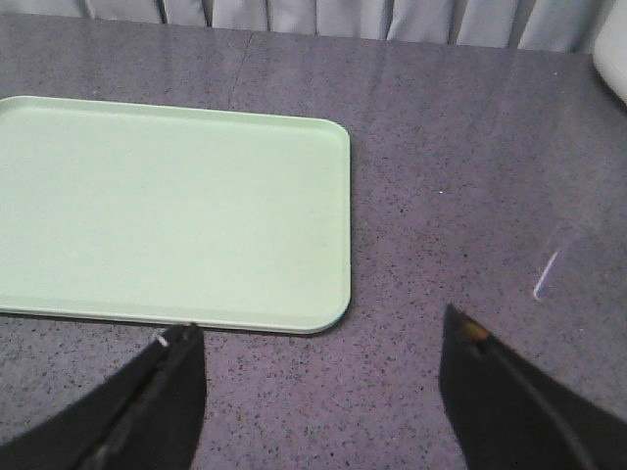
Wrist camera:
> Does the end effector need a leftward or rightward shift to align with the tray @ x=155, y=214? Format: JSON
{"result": "left"}
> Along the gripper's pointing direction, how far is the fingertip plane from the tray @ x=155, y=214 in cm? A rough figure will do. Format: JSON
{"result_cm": 29}
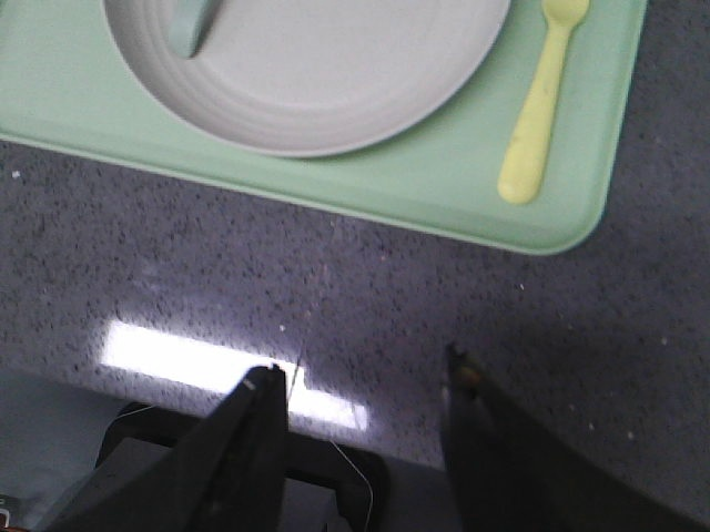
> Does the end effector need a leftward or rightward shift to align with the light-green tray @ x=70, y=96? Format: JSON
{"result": "left"}
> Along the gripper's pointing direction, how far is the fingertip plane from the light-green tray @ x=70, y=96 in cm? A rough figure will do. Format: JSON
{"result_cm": 24}
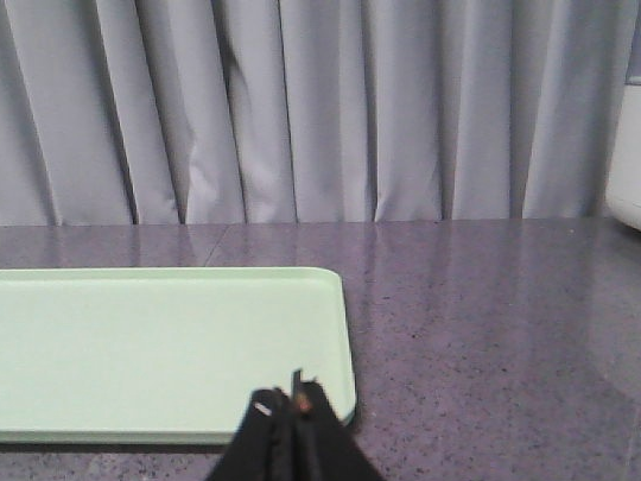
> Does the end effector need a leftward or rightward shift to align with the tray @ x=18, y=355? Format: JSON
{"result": "left"}
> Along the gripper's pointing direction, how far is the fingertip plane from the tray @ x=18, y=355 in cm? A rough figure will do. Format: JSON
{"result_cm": 26}
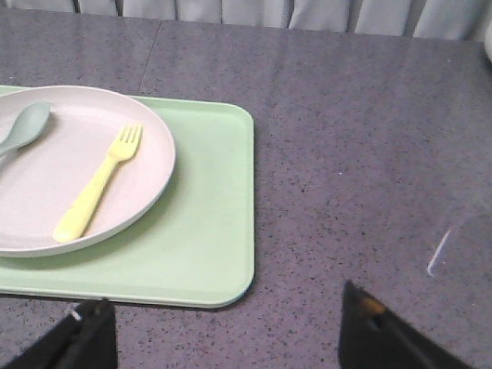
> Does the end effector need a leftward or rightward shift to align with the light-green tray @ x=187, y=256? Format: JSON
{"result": "left"}
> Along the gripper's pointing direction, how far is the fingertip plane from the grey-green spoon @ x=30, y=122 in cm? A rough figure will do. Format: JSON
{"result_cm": 36}
